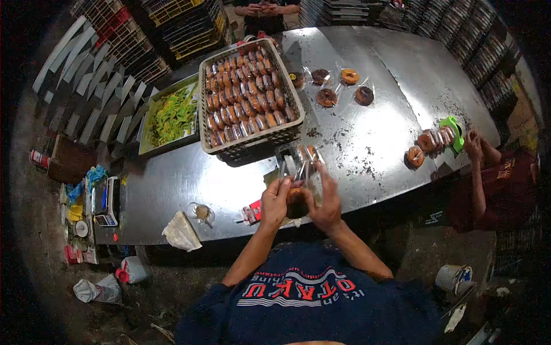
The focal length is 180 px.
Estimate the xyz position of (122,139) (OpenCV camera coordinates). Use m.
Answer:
(-0.926, -0.199, 0.715)

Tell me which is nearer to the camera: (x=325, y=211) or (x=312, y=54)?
(x=325, y=211)

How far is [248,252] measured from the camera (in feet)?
1.277

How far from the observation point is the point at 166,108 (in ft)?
2.619

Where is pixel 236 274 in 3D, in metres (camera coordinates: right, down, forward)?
(-0.110, 0.261, 0.392)

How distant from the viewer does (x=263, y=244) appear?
385 mm

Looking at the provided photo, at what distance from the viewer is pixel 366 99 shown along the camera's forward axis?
705 millimetres

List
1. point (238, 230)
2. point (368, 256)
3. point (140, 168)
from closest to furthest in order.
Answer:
point (368, 256) → point (238, 230) → point (140, 168)

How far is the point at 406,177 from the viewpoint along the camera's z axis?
625 millimetres

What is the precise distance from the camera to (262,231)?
38.4 cm

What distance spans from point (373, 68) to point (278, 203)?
90.7cm

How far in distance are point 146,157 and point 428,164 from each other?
4.737ft

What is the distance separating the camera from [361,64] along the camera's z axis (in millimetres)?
761

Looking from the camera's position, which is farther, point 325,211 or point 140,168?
point 140,168

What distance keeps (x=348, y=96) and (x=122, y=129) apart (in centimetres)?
125.3

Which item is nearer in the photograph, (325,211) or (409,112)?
(325,211)

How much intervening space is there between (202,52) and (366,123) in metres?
1.318

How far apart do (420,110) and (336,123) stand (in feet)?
1.695

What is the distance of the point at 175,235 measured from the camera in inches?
26.80

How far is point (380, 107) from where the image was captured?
0.705 m

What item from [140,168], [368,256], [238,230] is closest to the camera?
[368,256]

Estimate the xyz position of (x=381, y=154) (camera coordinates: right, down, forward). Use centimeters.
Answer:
(43.3, -8.1, 65.9)

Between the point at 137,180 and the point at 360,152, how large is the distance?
1.157 meters
